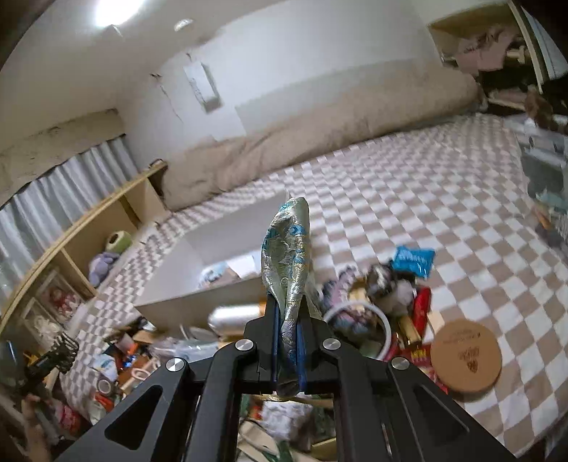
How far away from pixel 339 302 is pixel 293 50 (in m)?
1.33

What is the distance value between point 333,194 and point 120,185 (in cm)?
135.5

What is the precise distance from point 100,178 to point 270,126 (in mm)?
1100

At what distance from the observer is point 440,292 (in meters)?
0.24

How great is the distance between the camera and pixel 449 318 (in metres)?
0.21

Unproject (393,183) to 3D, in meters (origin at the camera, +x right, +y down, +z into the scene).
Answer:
(0.294, -0.131, 0.544)

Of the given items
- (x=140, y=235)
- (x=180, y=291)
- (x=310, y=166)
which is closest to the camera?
(x=180, y=291)

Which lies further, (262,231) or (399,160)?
(399,160)

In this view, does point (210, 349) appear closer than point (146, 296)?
Yes

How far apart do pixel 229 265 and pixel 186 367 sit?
489 millimetres

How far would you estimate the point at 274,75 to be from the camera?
3.498 ft

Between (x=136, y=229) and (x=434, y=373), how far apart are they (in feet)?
5.01

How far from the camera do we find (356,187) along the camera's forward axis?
607 millimetres

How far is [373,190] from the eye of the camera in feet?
1.82

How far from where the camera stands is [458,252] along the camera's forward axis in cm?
27.7

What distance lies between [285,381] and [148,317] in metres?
0.37

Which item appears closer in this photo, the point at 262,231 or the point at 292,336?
the point at 292,336

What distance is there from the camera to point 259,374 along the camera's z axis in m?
0.06

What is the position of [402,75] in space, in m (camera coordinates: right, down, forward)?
(0.708, -0.949, 0.966)

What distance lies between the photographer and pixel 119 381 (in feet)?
0.86

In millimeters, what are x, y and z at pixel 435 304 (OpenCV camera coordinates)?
(201, 93, 234)

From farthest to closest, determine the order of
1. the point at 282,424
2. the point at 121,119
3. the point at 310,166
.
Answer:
the point at 121,119
the point at 310,166
the point at 282,424

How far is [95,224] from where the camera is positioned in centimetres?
89.9
